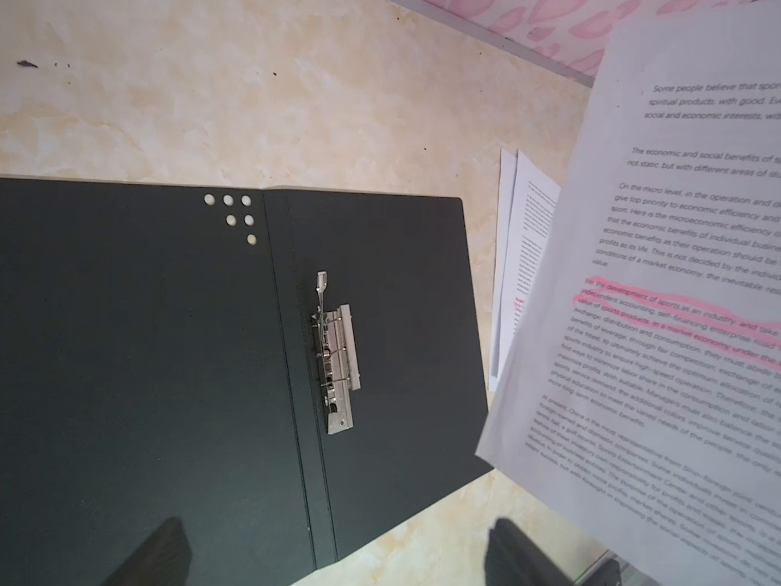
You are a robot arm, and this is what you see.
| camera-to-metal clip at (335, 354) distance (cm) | 33.0 |
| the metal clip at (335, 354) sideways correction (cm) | 0.3 right |
